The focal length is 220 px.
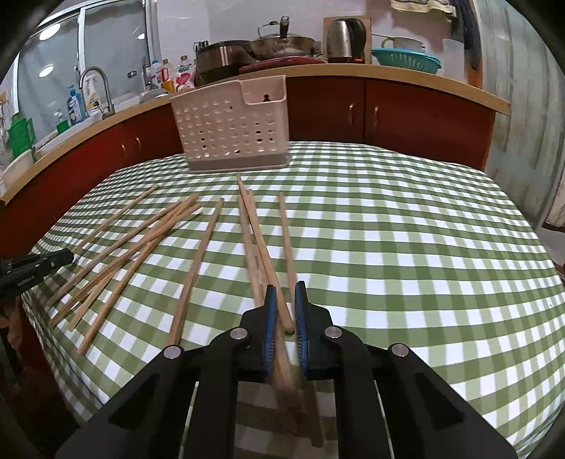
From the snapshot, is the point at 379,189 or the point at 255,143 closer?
the point at 379,189

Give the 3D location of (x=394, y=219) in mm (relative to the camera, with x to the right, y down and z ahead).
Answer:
(115, -19, 204)

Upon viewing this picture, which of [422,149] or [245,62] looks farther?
[245,62]

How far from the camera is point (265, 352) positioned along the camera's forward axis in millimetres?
69

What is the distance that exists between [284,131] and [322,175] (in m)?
0.09

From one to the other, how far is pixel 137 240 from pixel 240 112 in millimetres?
220

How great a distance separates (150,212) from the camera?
0.27 m

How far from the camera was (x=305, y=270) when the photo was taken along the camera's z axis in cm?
16.6

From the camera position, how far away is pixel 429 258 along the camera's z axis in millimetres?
159

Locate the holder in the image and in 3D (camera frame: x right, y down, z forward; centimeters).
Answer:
[232, 123], at (-7.5, -16.7, 28.1)

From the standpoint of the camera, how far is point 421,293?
0.14 meters

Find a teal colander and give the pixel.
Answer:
(405,59)

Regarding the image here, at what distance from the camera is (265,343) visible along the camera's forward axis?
7.2cm

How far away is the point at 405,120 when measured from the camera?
1.466ft

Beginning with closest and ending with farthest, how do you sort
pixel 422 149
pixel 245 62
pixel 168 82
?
pixel 422 149, pixel 245 62, pixel 168 82

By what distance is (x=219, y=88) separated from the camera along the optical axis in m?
0.24

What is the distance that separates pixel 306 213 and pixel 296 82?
550mm

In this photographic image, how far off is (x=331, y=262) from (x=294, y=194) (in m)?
0.12

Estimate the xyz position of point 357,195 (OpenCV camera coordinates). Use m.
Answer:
(0.087, -0.050, 0.244)
